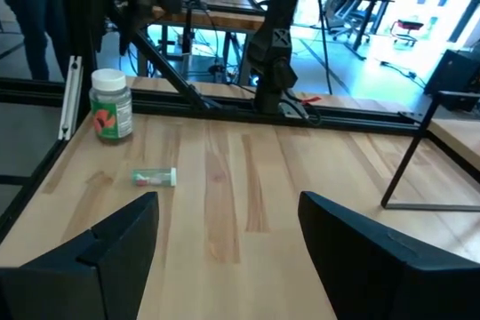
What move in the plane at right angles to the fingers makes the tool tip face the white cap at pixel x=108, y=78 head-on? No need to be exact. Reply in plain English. Needs 16 cm to the left and 1 cm up to point at the white cap at pixel x=108, y=78.
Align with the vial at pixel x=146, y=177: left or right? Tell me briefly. Left, no doubt.
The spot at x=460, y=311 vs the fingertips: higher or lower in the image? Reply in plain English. The spot at x=460, y=311 is lower in the image.
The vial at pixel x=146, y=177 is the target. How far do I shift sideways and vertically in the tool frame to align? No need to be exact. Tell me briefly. You'd move 10 cm to the left and 12 cm down.
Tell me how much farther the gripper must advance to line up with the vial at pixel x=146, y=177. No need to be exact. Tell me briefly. 29 cm in the pointing direction.
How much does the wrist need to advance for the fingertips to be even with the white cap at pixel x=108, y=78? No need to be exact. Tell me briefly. The white cap at pixel x=108, y=78: 35 cm.
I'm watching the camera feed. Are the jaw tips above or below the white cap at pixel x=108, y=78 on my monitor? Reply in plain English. In the picture, the jaw tips are below the white cap at pixel x=108, y=78.
